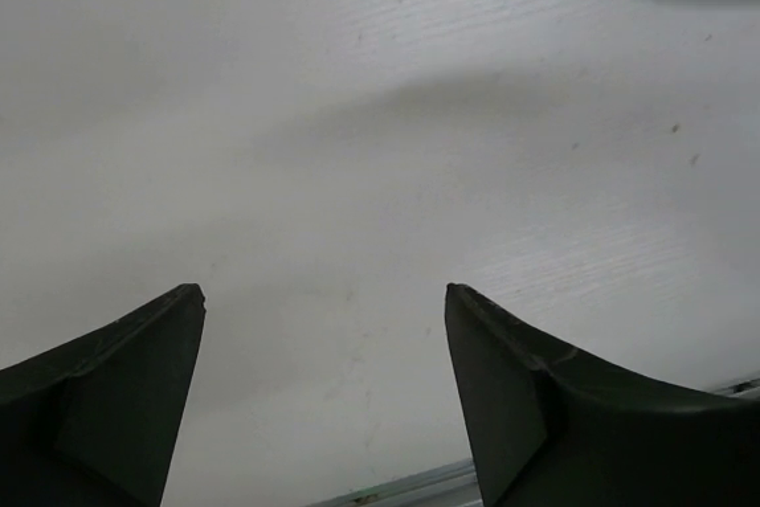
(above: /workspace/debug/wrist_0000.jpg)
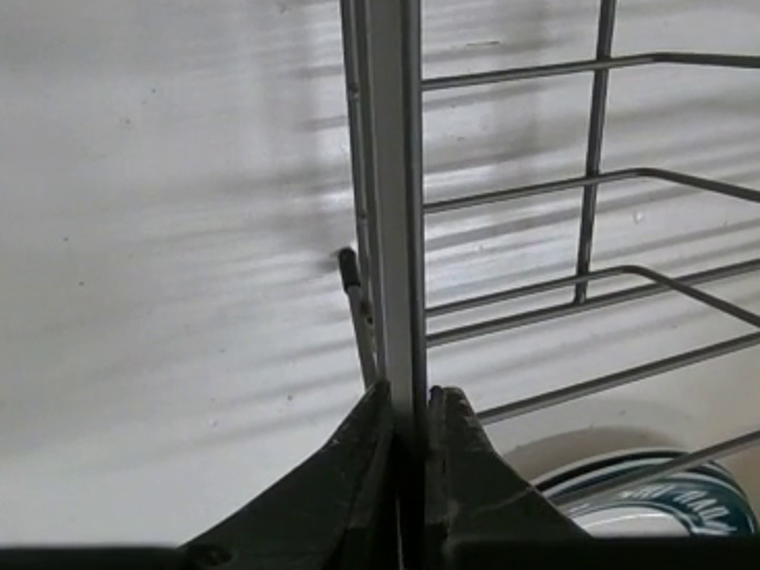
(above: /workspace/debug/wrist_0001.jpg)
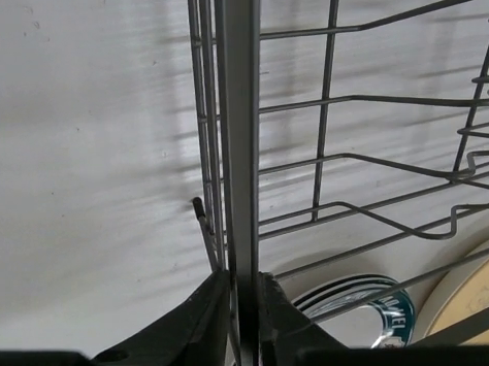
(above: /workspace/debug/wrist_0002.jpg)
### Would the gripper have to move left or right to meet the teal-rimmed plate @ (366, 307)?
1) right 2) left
1

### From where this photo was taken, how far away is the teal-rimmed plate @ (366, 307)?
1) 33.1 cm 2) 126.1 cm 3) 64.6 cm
1

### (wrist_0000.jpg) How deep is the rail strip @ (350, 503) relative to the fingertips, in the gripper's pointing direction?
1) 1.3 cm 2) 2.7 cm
1

